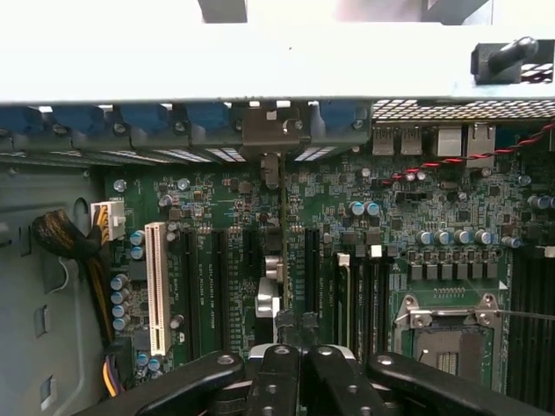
The estimated depth of point [322, 179] from the camera is 23.0 cm.
The estimated distance from point [242, 39] to point [335, 241] is 17.3 cm.
Point [68, 209] is more remote from the camera than point [313, 25] by 12.2 cm.
Point [242, 39] has a depth from the camera of 7.7 cm.
The distance separating point [68, 209] and point [313, 25] is roughly 18.2 cm.
Point [23, 125] appears at a camera distance of 10.9 cm.
Point [227, 101] has a depth from the camera of 8.0 cm.
Looking through the camera, point [335, 241] is about 23.3 cm away.
